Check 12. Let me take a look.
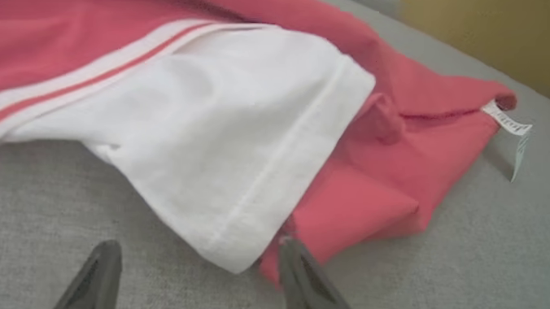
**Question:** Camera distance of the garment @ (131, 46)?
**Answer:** 0.159 m.

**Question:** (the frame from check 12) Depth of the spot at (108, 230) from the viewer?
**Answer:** 0.130 m.

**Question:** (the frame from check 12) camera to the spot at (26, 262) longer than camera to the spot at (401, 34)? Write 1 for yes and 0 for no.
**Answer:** 0

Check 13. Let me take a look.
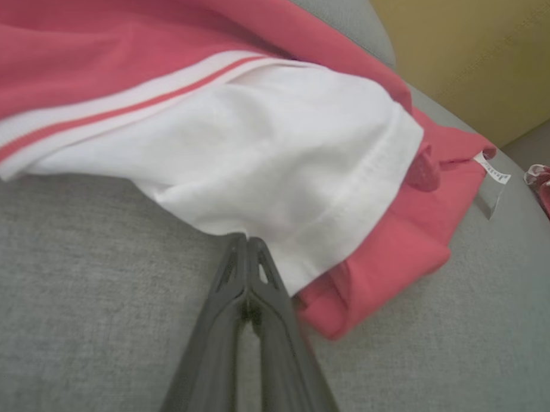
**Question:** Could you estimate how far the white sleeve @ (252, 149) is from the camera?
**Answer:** 0.092 m.

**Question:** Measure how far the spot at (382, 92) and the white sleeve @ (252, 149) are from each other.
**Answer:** 0.071 m.

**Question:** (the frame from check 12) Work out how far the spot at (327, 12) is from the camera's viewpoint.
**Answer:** 0.210 m.

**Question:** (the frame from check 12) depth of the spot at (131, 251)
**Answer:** 0.130 m.

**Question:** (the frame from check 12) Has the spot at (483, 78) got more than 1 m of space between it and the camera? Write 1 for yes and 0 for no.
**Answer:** 0

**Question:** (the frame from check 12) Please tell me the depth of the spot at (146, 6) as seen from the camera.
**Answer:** 0.176 m.

